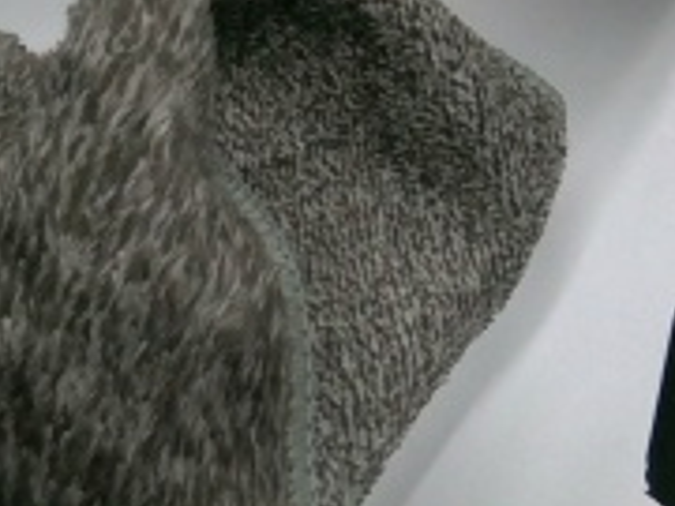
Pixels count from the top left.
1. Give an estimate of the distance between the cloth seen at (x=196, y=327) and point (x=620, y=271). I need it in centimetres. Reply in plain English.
distance from the cloth seen at (x=196, y=327) to point (x=620, y=271) is roughly 12.3 centimeters
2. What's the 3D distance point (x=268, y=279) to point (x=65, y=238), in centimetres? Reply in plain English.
From point (x=268, y=279) to point (x=65, y=238) it is 3.7 centimeters.
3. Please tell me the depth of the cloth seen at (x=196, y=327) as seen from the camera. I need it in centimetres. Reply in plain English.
The camera depth at the cloth seen at (x=196, y=327) is 11.0 centimeters.
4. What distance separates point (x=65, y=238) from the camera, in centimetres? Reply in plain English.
The camera is separated from point (x=65, y=238) by 10.1 centimeters.
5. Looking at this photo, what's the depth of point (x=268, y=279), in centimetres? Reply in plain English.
The camera sees point (x=268, y=279) at a depth of 12.9 centimeters.
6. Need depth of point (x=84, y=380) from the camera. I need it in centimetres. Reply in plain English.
Measured from the camera, point (x=84, y=380) is 9.9 centimeters away.
